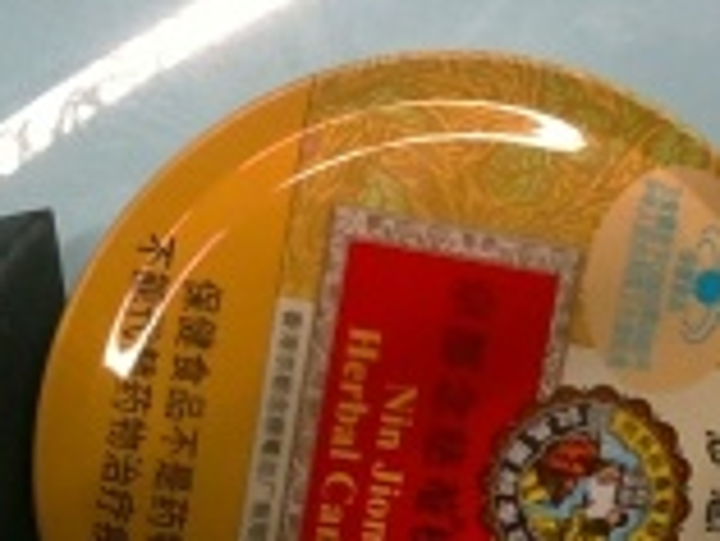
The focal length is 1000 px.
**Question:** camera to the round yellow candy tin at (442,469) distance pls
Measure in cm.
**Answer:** 7.4 cm

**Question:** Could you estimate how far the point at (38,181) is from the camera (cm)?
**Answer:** 10.4 cm

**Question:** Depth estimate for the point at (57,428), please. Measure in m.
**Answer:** 0.072 m

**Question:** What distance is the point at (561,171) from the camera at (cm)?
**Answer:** 7.4 cm

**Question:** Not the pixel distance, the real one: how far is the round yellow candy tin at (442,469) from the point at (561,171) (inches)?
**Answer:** 0.9 in

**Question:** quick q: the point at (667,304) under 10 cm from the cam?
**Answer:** yes

